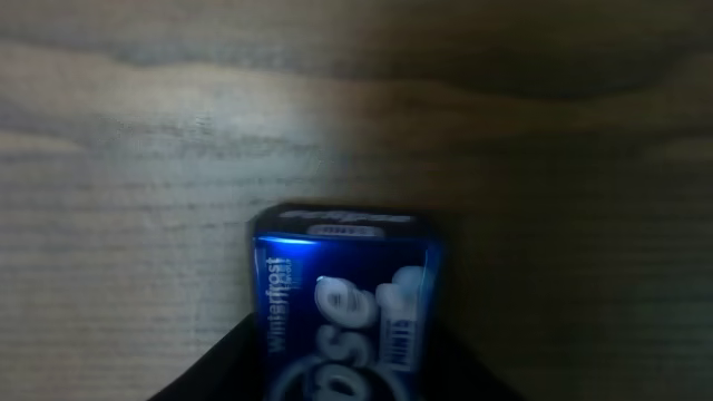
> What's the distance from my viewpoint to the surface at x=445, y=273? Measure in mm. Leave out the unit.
96
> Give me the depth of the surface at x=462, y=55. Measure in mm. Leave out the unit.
84
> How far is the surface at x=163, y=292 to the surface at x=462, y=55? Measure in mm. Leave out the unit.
96
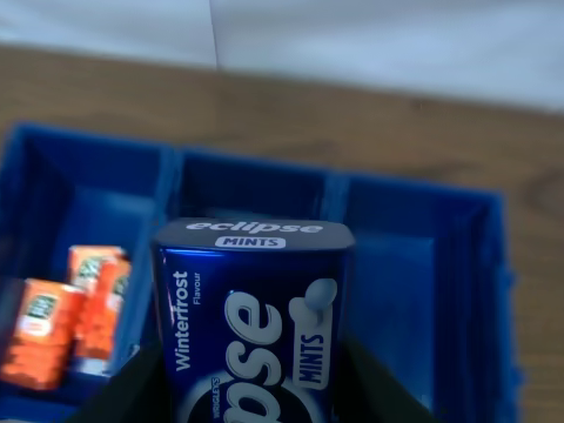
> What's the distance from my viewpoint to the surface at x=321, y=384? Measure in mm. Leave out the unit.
73
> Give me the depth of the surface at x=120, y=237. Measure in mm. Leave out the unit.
284
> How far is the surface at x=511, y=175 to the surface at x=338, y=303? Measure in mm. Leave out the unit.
332
